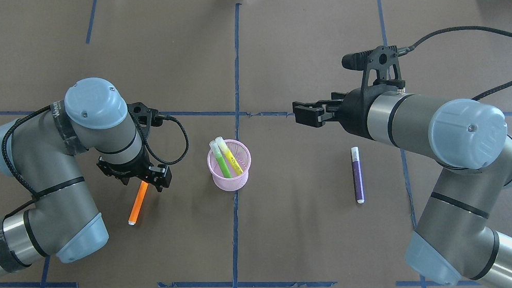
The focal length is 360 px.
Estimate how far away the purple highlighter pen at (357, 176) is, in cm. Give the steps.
Endpoints: (354, 147), (360, 204)
Physical size ≈ 13.5 cm
Size in the image = √((360 - 354)² + (204 - 147)²) = 57 px
Distance from the camera = focal length · physical size / size in the image = 360 · 13.5 / 57 = 85.3 cm
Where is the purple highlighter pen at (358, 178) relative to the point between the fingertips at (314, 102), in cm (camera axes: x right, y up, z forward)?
13.0, -15.1, 15.2
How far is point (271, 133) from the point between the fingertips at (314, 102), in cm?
22.0
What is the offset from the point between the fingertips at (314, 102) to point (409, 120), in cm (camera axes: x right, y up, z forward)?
7.4, -5.7, -23.3
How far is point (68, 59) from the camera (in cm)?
94.6
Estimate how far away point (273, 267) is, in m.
0.77
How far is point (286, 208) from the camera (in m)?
0.81
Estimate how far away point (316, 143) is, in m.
0.87
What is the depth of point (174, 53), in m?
0.96
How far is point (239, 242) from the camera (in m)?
0.79
